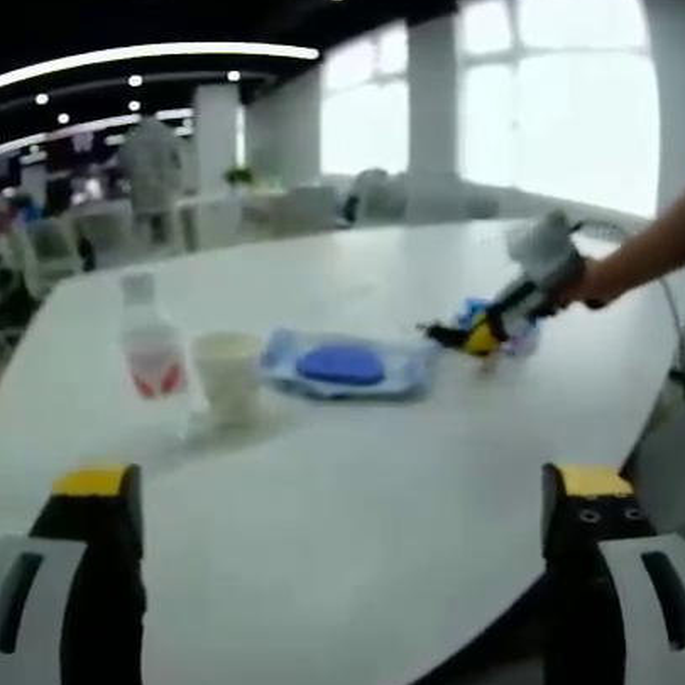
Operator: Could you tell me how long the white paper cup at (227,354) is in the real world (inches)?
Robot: 3.8 inches
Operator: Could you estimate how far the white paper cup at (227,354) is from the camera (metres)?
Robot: 0.335 metres
